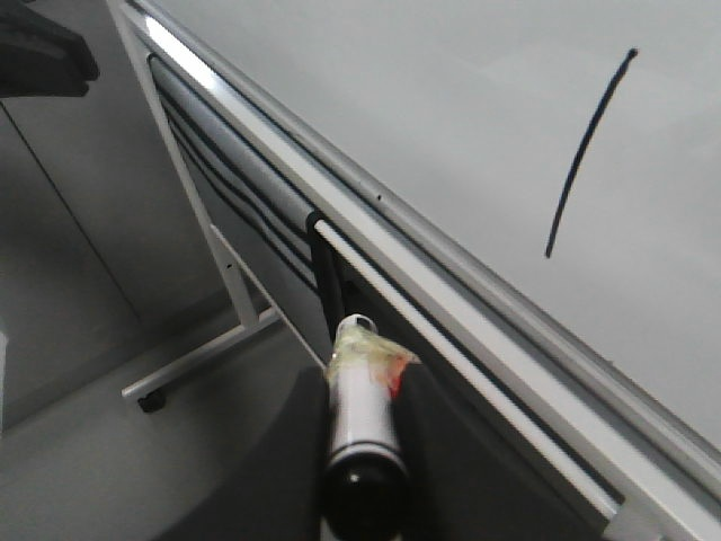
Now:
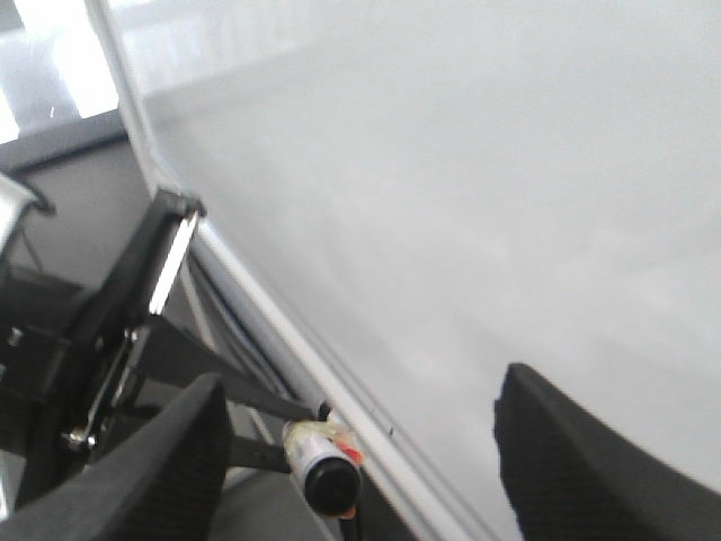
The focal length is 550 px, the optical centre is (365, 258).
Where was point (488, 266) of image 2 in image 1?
out of view
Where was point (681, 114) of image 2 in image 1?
out of view
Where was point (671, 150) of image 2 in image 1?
out of view
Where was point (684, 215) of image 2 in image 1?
out of view
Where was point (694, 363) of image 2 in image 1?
out of view
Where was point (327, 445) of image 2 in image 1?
moved
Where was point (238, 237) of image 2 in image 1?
[213, 35]
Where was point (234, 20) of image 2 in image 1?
out of view
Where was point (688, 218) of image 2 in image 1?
out of view
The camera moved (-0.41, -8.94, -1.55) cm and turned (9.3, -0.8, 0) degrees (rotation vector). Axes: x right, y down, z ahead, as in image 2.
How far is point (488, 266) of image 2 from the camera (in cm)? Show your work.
Match in image 1: out of view, so can't triangulate
Estimated depth ≈ 21.8 cm
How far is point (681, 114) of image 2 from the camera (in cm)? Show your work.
Match in image 1: out of view, so can't triangulate
Estimated depth ≈ 12.7 cm
